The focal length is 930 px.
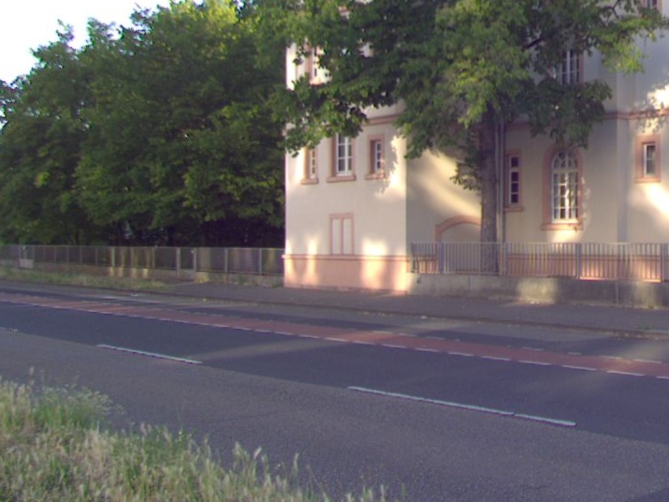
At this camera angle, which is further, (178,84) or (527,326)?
(178,84)

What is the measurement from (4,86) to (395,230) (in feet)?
99.9

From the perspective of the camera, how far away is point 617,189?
24.1m

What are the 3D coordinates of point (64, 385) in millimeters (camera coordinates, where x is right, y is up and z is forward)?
(-2730, -1350, 10555)

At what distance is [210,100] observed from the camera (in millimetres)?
36977

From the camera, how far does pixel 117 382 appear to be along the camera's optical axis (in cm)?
1077

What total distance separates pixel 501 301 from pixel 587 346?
808 cm

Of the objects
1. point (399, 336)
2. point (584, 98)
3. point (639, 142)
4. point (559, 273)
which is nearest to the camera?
point (399, 336)

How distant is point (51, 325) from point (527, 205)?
43.9 ft

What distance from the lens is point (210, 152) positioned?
111ft

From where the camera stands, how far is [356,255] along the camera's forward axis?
1068 inches

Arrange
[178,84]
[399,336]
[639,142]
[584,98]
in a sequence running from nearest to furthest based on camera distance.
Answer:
1. [399,336]
2. [584,98]
3. [639,142]
4. [178,84]

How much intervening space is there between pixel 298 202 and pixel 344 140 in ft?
8.80

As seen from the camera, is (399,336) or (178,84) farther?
(178,84)

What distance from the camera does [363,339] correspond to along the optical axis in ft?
51.2

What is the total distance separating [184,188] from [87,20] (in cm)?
1295

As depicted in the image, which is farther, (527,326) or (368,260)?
(368,260)

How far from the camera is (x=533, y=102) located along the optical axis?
2265 cm

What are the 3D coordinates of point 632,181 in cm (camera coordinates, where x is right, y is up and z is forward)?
(798, 182, 2408)

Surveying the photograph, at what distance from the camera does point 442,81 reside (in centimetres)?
2136

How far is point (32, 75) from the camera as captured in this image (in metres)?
41.7

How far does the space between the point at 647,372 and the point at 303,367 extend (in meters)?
4.12

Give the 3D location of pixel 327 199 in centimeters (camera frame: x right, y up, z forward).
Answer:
(-12, 147, 2821)
